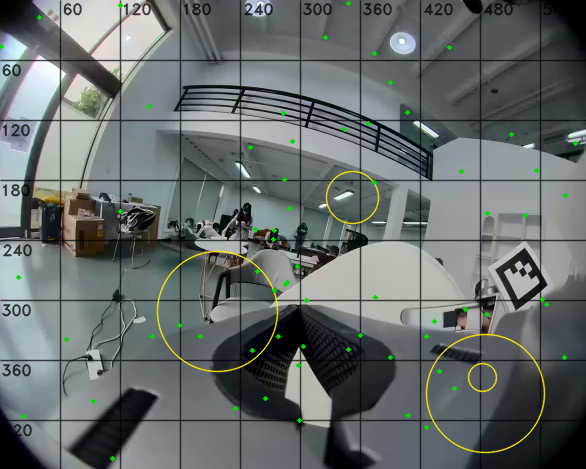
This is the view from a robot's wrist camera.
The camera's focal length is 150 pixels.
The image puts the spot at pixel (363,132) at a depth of 2.6m.
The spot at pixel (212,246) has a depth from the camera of 1.2m.
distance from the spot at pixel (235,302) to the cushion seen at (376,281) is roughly 0.9m
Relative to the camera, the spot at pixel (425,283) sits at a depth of 0.2m.
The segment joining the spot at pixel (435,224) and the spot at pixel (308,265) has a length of 2.8m.
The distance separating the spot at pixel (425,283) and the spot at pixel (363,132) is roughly 3.5m.
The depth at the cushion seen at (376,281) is 0.2m.
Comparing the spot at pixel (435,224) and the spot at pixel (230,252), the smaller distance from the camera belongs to the spot at pixel (230,252).
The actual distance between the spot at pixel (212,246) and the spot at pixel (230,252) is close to 0.2m.
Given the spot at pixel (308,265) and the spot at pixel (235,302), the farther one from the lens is the spot at pixel (308,265).
